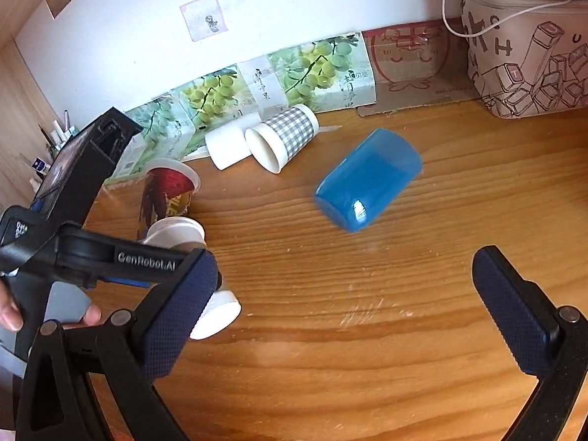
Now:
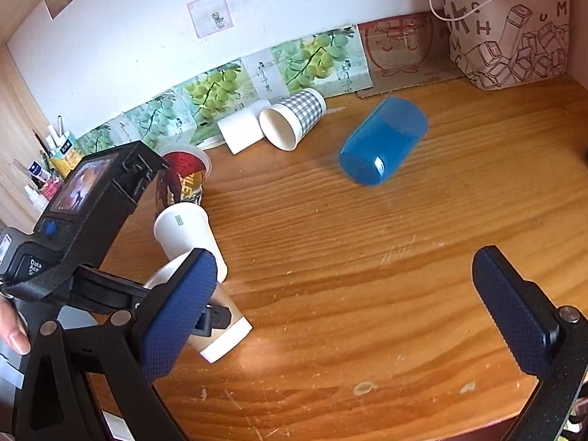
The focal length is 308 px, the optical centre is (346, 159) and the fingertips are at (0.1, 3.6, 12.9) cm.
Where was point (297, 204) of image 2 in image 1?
[271, 238]
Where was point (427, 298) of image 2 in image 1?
[380, 373]
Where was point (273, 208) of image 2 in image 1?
[248, 239]
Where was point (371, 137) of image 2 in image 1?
[352, 176]
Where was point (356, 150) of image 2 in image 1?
[330, 193]
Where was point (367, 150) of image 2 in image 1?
[344, 193]
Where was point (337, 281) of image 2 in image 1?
[294, 334]
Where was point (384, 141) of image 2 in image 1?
[368, 181]
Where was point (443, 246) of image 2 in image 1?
[411, 316]
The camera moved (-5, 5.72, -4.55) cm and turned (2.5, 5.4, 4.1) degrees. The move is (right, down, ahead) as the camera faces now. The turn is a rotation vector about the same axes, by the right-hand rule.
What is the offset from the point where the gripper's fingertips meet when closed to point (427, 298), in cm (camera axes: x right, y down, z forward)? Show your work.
In image 1: (380, 373)
Lens distortion: too large to triangulate
Depth by eye ~ 24.3 cm
Right of the camera ~ 7.1 cm
Down from the camera ~ 12.1 cm
From the fingertips = (right, down, depth) - fingertips = (7.1, 12.1, 24.3) - (0.1, 3.6, 12.9) = (7.0, 8.5, 11.4) cm
Would the fingertips close on that exact spot? no
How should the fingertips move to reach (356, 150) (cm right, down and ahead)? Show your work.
In image 1: (330, 193)
Lens distortion: small
With the camera's turn undone = (330, 193) rotated by (-2.5, -5.4, -4.1) degrees = (304, 209)
Shift in y = 209 - 150 = 59 px
Pixels from centre = 209 - 159 = 50 px
Depth = (focal length * move down - pixels from centre * move ahead) / shift = (308 * 5.72 - 50 * (-4.55)) / 59 = (1761.76 - (-227.5)) / 59 = 1989.26 / 59 = 33.7 cm
Right of the camera = (x - centre x) * depth / focal length = (356 - 346) * 33.7 / 308 = 1.1 cm
Down from the camera = (y - centre y) * depth / focal length = (150 - 159) * 33.7 / 308 = -1.0 cm
From the fingertips = (right, down, depth) - fingertips = (1.1, -1.0, 33.7) - (0.1, 3.6, 12.9) = (1.0, -4.6, 20.8) cm
Would the fingertips close on that exact spot? no
